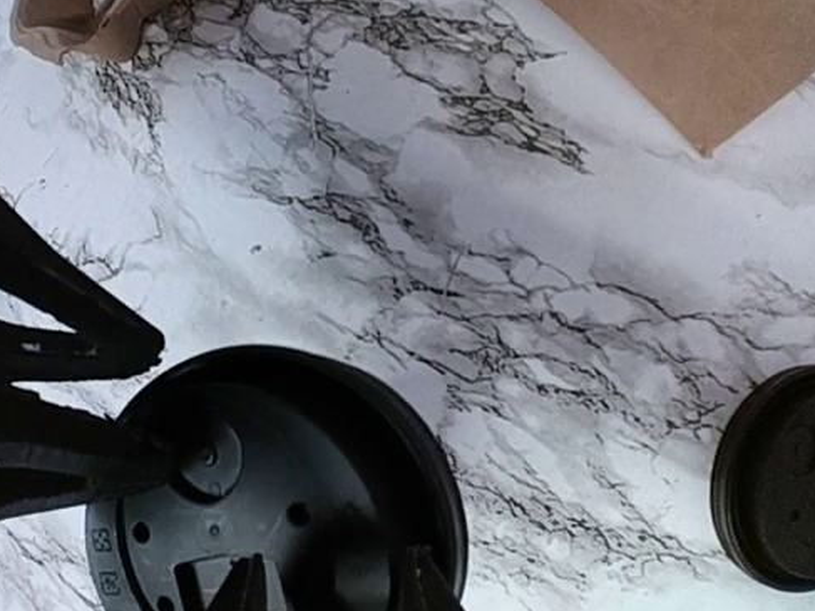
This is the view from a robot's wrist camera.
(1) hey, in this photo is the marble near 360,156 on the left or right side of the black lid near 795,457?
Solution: left
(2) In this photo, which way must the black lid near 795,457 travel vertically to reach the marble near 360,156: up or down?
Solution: up
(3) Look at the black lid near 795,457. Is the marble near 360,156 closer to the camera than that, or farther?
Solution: farther
